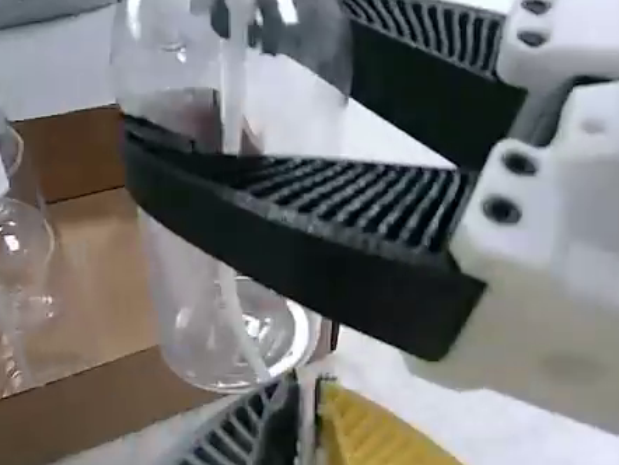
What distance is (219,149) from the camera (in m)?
0.11

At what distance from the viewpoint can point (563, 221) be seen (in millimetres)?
84

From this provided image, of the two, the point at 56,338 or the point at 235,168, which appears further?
the point at 56,338

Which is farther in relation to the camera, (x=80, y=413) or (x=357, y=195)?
(x=80, y=413)

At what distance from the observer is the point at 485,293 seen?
0.08 meters

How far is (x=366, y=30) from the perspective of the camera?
137 millimetres

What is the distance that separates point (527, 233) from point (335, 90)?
51mm

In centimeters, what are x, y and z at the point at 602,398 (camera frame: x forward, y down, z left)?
(9.0, 2.4, -4.3)

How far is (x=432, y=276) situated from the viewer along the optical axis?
86 millimetres

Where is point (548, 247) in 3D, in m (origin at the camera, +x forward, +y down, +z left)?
(0.081, 0.002, -0.031)

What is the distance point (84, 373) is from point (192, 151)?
0.14m

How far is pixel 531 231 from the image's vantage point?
8.2cm

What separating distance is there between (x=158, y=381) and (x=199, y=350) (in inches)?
3.96

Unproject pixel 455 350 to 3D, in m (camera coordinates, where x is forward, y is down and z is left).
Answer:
(0.093, 0.018, -0.022)

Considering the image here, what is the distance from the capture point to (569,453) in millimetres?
261

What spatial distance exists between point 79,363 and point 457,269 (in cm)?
24.0

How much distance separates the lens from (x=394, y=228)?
9.1 centimetres

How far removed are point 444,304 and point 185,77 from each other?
59 mm

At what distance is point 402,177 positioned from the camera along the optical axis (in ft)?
0.33

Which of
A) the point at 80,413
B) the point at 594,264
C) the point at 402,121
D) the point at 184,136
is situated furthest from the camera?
the point at 80,413

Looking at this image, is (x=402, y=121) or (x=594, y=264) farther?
(x=402, y=121)

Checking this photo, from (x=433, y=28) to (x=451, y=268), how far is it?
6.9 centimetres

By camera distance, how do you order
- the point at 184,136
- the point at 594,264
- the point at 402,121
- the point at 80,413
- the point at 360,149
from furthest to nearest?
the point at 360,149 → the point at 80,413 → the point at 402,121 → the point at 184,136 → the point at 594,264
